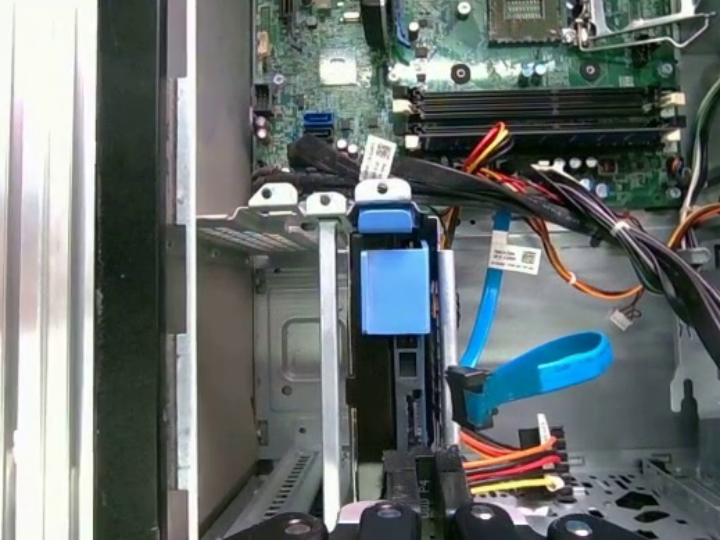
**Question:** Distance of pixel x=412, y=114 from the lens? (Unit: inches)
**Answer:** 12 inches

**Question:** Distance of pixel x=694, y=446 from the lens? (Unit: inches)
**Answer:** 12 inches

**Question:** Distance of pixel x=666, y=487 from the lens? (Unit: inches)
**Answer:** 11 inches

